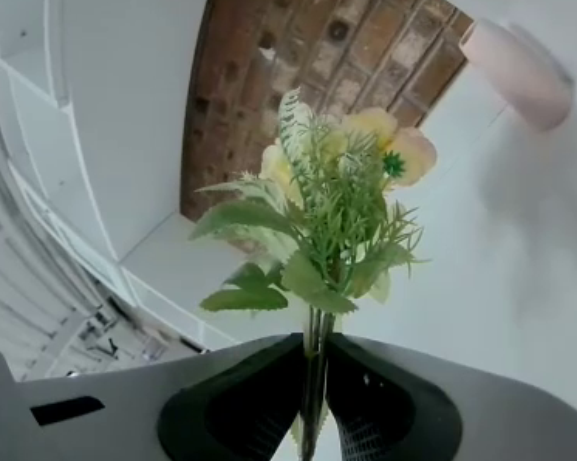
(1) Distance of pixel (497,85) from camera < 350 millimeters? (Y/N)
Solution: Y
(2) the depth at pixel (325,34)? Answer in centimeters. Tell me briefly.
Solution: The camera is separated from pixel (325,34) by 31.8 centimeters.
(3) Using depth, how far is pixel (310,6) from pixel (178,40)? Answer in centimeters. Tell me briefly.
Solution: In the real scene, pixel (310,6) and pixel (178,40) are separated by 22.4 centimeters, point to point.
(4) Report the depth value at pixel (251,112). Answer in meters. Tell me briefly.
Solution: The depth of pixel (251,112) is 0.464 meters.
